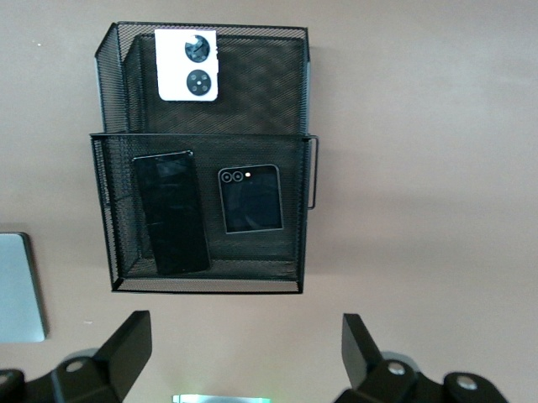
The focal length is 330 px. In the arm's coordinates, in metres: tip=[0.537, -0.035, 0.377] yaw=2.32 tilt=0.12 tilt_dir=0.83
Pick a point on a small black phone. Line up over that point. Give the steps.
Small black phone: at (250, 199)
Going straight down, the gripper lands at: (258, 207)
Gap right in the image ≈ -0.010 m
Gap up in the image ≈ 0.009 m
Image right, in the arm's axes = (cos(yaw), sin(yaw)) = (cos(2.32), sin(2.32)) = (-0.681, 0.732)
Image up, in the arm's axes = (-sin(yaw), cos(yaw)) = (-0.732, -0.681)
Move = gap right × image right + gap up × image up = -0.010 × (-0.681, 0.732) + 0.009 × (-0.732, -0.681) = (0.000, -0.013) m
Goal = tip + move = (0.537, -0.035) + (0.000, -0.013) = (0.537, -0.048) m
Length of the move = √(0.000² + (-0.013)²) = 0.013 m
Lined up before moving (within 0.02 m)? 0.013 < 0.02, so yes
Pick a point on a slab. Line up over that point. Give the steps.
Slab: at (172, 211)
Going straight down, the gripper lands at: (258, 207)
Gap right in the image ≈ -0.105 m
Gap up in the image ≈ -0.005 m
Image right, in the arm's axes = (cos(yaw), sin(yaw)) = (cos(2.32), sin(2.32)) = (-0.681, 0.732)
Image up, in the arm's axes = (-sin(yaw), cos(yaw)) = (-0.732, -0.681)
Move = gap right × image right + gap up × image up = -0.105 × (-0.681, 0.732) + (-0.005) × (-0.732, -0.681) = (0.075, -0.073) m
Goal = tip + move = (0.537, -0.035) + (0.075, -0.073) = (0.612, -0.108) m
Length of the move = √(0.075² + (-0.073)²) = 0.105 m
Lined up before moving (within 0.02 m)? 0.105 ≥ 0.02, so no
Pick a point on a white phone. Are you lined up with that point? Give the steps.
White phone: at (187, 65)
Going straight down, the gripper lands at: (258, 207)
Gap right in the image ≈ -0.085 m
Gap up in the image ≈ 0.171 m
Image right, in the arm's axes = (cos(yaw), sin(yaw)) = (cos(2.32), sin(2.32)) = (-0.681, 0.732)
Image up, in the arm's axes = (-sin(yaw), cos(yaw)) = (-0.732, -0.681)
Move = gap right × image right + gap up × image up = -0.085 × (-0.681, 0.732) + 0.171 × (-0.732, -0.681) = (-0.067, -0.179) m
Goal = tip + move = (0.537, -0.035) + (-0.067, -0.179) = (0.470, -0.214) m
Length of the move = √((-0.067)² + (-0.179)²) = 0.191 m
Lined up (within 0.02 m)? 0.191 ≥ 0.02, so no
